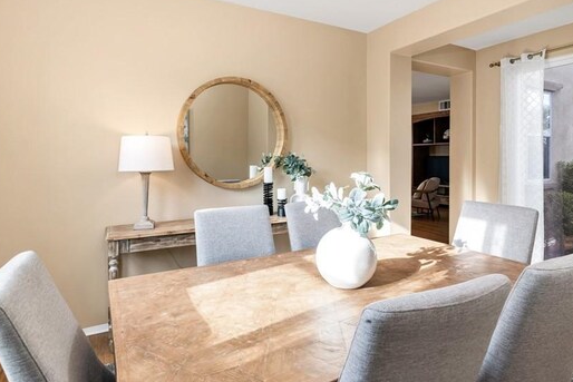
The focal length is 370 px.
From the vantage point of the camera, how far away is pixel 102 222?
2.68m

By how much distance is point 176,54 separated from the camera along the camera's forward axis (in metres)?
2.84

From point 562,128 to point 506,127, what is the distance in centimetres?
49

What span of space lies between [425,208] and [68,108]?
684 cm

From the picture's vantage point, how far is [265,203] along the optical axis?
312 cm

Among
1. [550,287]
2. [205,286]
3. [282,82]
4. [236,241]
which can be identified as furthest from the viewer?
[282,82]

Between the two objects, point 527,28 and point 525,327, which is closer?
point 525,327

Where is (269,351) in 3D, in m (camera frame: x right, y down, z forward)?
(-0.05, 0.44, 1.03)

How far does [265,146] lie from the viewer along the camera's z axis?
325 cm

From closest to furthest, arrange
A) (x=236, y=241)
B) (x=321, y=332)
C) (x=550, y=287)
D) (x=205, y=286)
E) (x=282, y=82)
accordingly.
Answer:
(x=550, y=287), (x=321, y=332), (x=205, y=286), (x=236, y=241), (x=282, y=82)

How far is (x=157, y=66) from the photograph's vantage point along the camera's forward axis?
2.77 meters

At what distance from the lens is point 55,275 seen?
2.59 m

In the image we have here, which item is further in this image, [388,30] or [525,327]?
[388,30]

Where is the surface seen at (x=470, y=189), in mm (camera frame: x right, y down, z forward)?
(2169, -16, 4234)

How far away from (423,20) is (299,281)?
101 inches

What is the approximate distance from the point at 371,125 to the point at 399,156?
1.44 ft

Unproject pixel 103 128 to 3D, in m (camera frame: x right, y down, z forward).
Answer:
(-1.28, -0.44, 2.64)

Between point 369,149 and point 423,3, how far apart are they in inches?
55.6

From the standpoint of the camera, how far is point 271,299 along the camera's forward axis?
1401 millimetres

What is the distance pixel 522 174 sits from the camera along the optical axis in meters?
3.62

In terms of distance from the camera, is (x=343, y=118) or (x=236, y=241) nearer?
(x=236, y=241)

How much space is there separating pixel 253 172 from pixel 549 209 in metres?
3.03

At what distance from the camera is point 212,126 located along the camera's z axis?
303 centimetres
